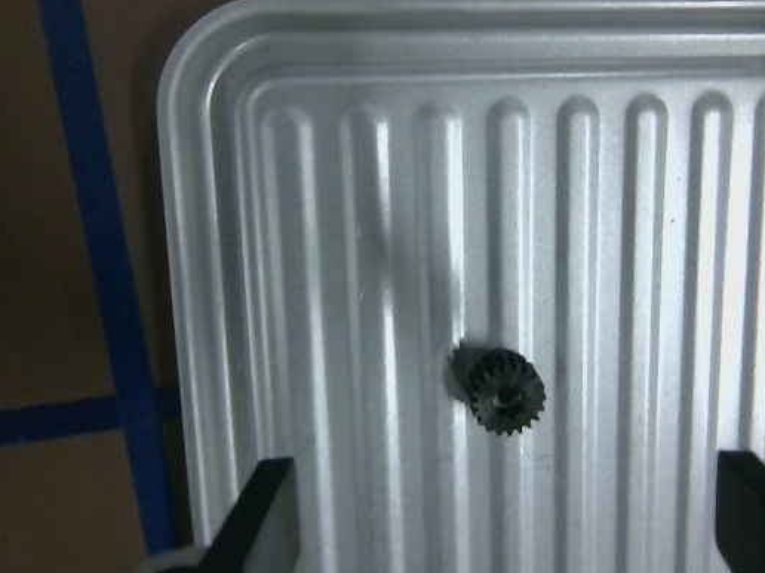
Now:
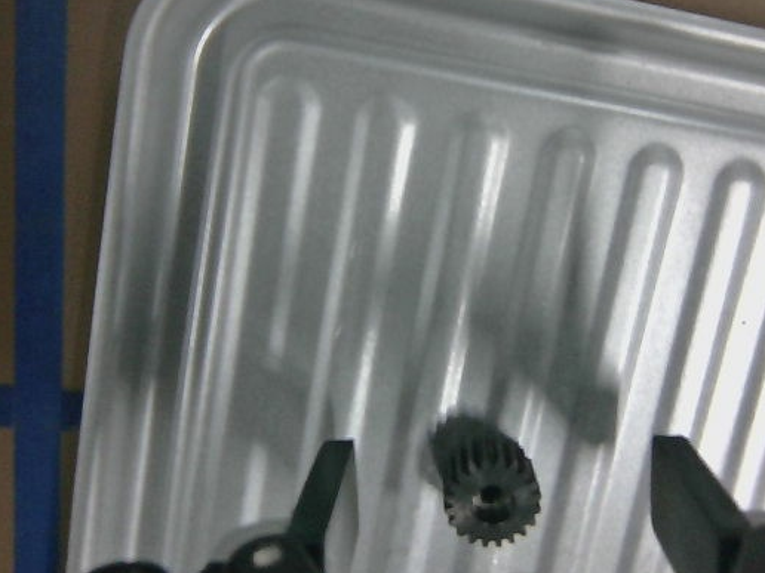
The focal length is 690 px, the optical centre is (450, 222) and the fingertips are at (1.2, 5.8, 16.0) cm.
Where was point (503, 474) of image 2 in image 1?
[512, 375]
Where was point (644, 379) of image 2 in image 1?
[605, 282]
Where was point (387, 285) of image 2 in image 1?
[391, 251]
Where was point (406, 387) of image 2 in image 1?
[423, 327]
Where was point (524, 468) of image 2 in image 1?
[526, 368]
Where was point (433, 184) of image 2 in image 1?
[411, 165]
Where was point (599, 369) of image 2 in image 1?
[569, 281]
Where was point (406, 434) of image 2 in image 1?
[431, 365]
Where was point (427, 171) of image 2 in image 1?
[404, 156]
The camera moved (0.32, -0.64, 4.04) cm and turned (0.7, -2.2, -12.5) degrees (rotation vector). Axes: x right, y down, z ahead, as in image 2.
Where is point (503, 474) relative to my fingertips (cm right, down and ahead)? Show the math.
In image 1: (512, 375)
Lens distortion: small
Without the rotation = (512, 375) rotated by (-0.7, 2.2, 12.5) degrees = (503, 397)
Disparity in y = 397 − 474 = -77 px
Pixels from centre = 397 − 222 = 175 px
Depth = (focal length × move down − pixels from centre × move ahead) / disparity = (690 × (-0.64) − 175 × 4.04) / (-77) = (-441.6 − 707) / (-77) = -1148.6 / (-77) = 14.9 cm
Right of the camera = (x − centre x) × depth / focal length = (503 − 450) × 14.9 / 690 = 1.1 cm
Down from the camera = (y − centre y) × depth / focal length = (474 − 222) × 14.9 / 690 = 5.4 cm
From the fingertips = (right, down, depth) − fingertips = (1.1, 5.4, 14.9) − (1.2, 5.8, 16.0) = (-0.1, -0.4, -1.1) cm
Would the fingertips close on that exact spot? yes
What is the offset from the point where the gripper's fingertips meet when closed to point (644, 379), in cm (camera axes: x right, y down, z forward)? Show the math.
In image 1: (605, 282)
Lens distortion: small
Without the rotation = (605, 282) rotated by (-0.7, 2.2, 12.5) degrees = (615, 326)
Disparity in y = 326 − 379 = -53 px
Pixels from centre = 326 − 222 = 104 px
Depth = (focal length × move down − pixels from centre × move ahead) / disparity = (690 × (-0.64) − 104 × 4.04) / (-53) = (-441.6 − 420.16) / (-53) = -861.76 / (-53) = 16.3 cm
Right of the camera = (x − centre x) × depth / focal length = (644 − 450) × 16.3 / 690 = 4.6 cm
Down from the camera = (y − centre y) × depth / focal length = (379 − 222) × 16.3 / 690 = 3.7 cm
From the fingertips = (right, down, depth) − fingertips = (4.6, 3.7, 16.3) − (1.2, 5.8, 16.0) = (3.4, -2.1, 0.3) cm
Would the fingertips close on that exact spot? no
